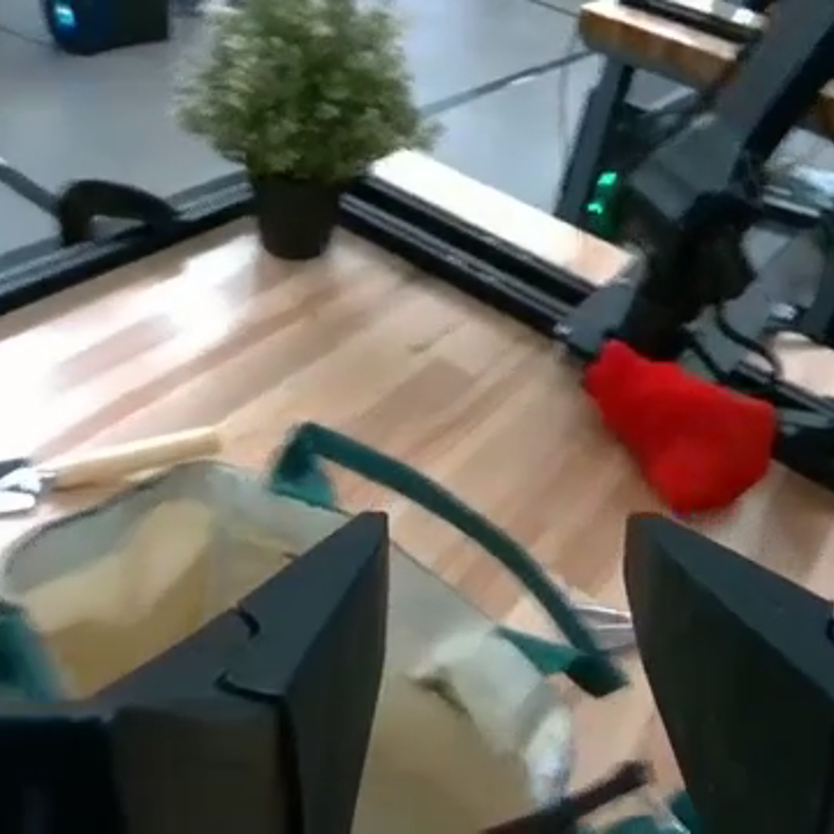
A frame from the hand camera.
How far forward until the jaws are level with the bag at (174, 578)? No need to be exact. 17 centimeters
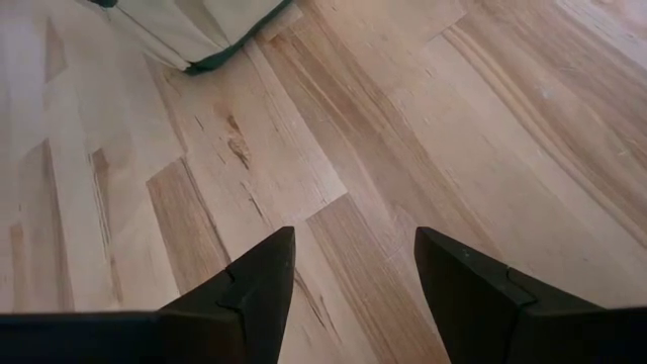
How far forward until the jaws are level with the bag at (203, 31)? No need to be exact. 16 centimeters
